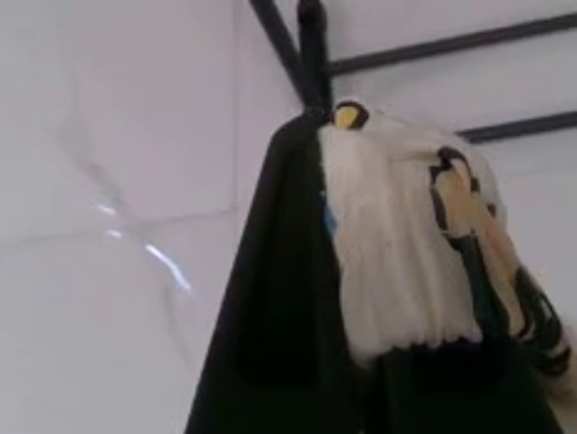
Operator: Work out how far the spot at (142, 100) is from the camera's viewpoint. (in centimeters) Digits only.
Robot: 118.2
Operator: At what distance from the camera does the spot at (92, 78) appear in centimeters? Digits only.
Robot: 122.4
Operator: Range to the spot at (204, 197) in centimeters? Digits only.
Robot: 108.7
